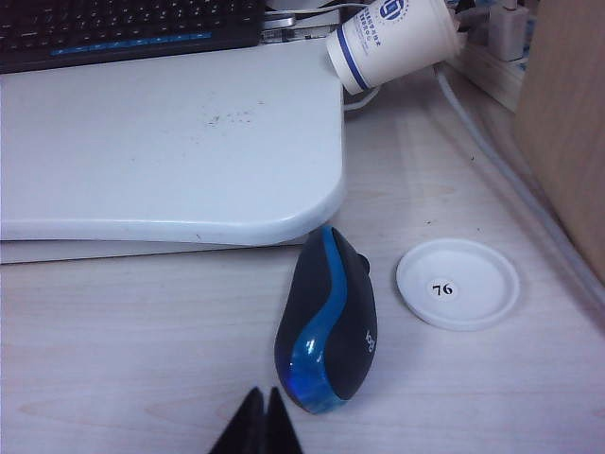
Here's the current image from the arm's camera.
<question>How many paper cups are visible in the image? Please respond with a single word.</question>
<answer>One</answer>
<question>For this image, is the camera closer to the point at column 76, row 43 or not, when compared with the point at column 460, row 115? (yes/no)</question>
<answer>No.</answer>
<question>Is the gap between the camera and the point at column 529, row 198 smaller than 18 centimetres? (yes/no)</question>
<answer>No.</answer>
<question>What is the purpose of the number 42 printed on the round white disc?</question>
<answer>The number printed on the disc is 76, not 42.</answer>
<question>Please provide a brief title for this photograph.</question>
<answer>Computer Mouse on a Desk</answer>
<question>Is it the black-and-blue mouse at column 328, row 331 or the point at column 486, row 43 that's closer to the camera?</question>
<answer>The black-and-blue mouse at column 328, row 331.</answer>
